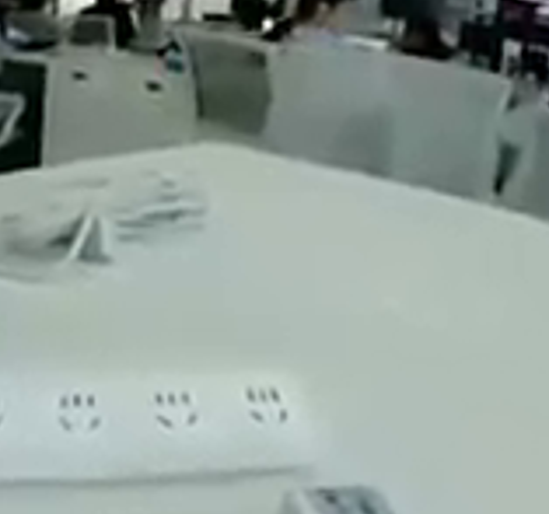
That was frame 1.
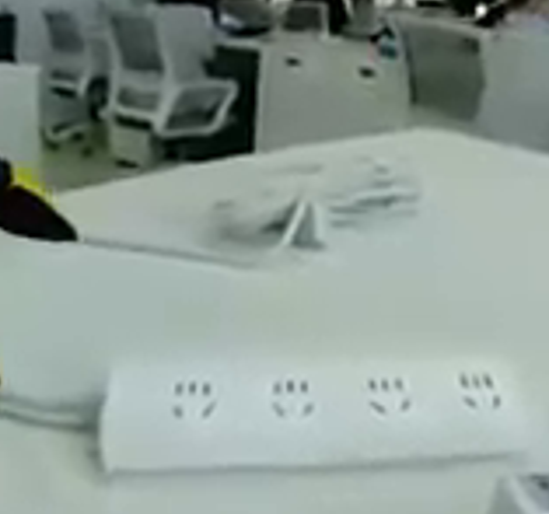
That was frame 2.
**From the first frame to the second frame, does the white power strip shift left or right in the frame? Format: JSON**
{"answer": "right"}

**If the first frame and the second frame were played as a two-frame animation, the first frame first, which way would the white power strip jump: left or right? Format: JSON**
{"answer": "right"}

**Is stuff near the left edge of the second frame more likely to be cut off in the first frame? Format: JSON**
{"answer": "yes"}

